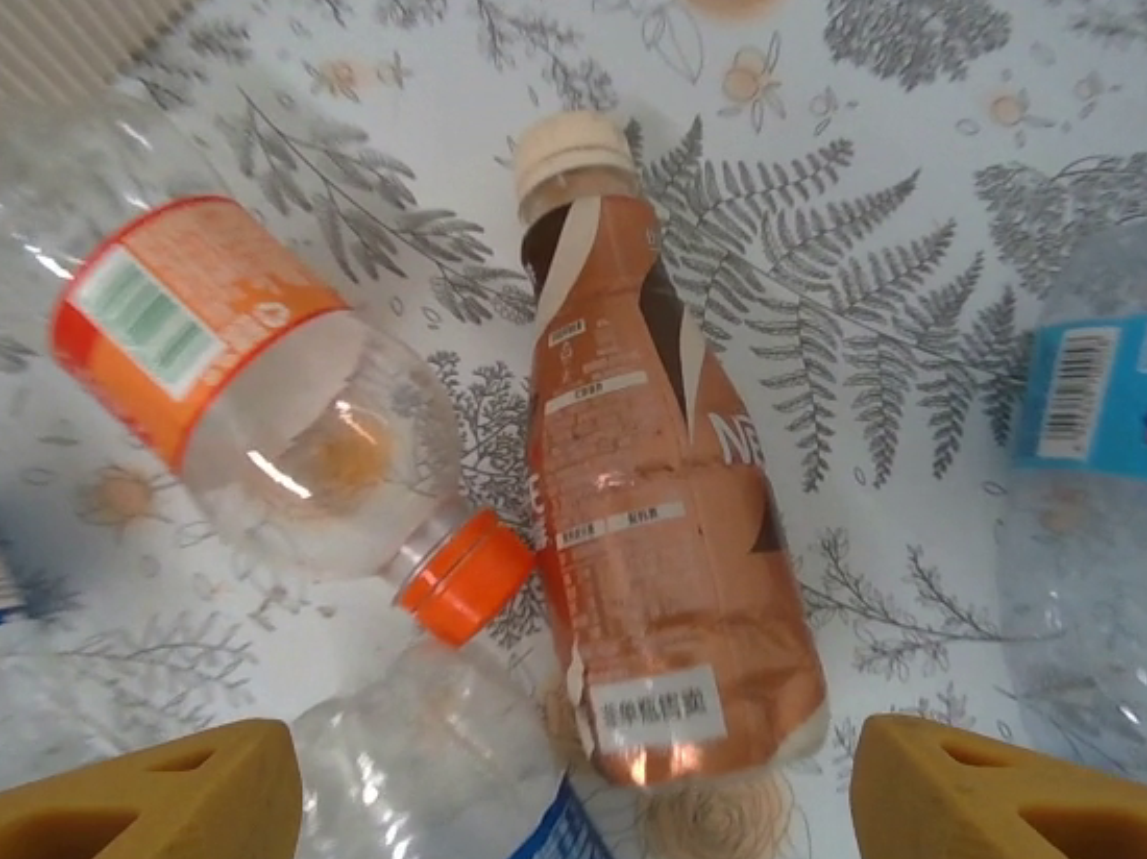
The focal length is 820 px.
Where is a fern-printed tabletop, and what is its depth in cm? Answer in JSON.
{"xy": [904, 274], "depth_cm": 24.0}
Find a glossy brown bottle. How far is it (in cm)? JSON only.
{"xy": [664, 566], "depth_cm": 16.8}
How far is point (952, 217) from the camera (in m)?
0.24
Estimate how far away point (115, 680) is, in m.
0.22
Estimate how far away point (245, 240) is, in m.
0.18
